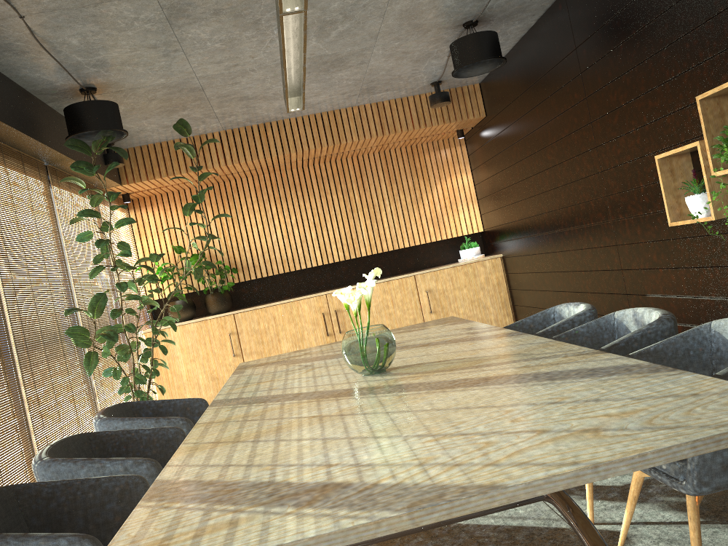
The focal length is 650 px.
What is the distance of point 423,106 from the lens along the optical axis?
8214 millimetres

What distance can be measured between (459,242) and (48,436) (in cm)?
626

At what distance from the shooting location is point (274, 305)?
28.0ft

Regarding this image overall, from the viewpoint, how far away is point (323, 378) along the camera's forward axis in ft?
11.8

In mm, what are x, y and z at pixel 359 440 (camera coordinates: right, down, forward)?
(-13, 558, 2148)

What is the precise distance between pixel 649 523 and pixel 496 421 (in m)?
1.61

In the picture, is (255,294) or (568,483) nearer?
(568,483)

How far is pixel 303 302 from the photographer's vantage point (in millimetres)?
8562

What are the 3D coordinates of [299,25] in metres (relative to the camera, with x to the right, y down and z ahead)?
(-0.36, -1.38, 3.61)

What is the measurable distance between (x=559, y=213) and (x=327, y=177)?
12.5 feet

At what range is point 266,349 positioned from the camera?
8.51m

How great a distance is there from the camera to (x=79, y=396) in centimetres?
575

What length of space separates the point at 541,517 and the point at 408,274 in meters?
5.51

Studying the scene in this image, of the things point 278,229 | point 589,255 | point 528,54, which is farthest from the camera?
point 278,229

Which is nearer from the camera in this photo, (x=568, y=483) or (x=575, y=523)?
(x=568, y=483)

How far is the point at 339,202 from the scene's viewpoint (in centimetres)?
923

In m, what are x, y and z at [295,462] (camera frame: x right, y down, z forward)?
(-0.22, 0.60, 2.05)

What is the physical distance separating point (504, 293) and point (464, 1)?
174 inches

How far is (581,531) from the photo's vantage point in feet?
6.63

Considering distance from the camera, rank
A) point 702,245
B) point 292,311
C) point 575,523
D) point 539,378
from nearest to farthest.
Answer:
1. point 575,523
2. point 539,378
3. point 702,245
4. point 292,311

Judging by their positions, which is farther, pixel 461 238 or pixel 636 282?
pixel 461 238

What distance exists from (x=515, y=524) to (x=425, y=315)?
5377 millimetres

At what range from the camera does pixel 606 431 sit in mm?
1723
